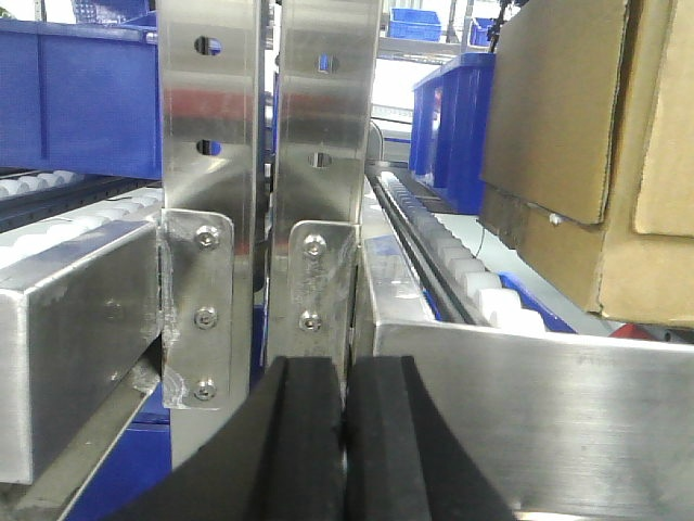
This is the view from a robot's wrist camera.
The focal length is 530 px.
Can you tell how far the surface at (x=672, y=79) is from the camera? 27.0 centimeters.
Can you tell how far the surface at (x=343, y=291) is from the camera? 31.1 centimeters.
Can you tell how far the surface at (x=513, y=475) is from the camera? 19.4 centimeters.
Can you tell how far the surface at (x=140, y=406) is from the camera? 30.6 centimeters.
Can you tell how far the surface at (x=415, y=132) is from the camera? 110.4 centimeters.
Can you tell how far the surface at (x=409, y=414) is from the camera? 8.7 centimeters.
